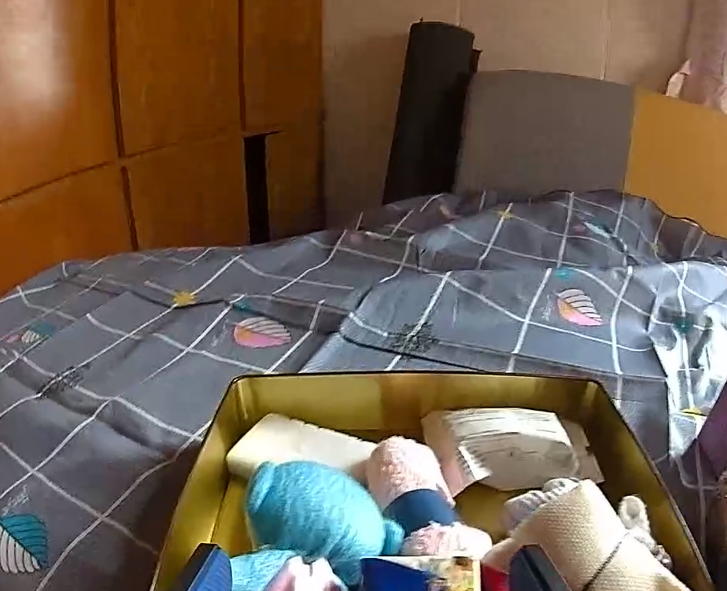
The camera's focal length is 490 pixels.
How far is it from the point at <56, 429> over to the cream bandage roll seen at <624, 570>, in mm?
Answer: 446 millimeters
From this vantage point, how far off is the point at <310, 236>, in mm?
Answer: 756 millimeters
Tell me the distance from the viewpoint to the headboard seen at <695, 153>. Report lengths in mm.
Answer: 853 millimeters
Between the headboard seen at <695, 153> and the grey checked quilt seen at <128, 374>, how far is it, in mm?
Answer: 1112 millimeters
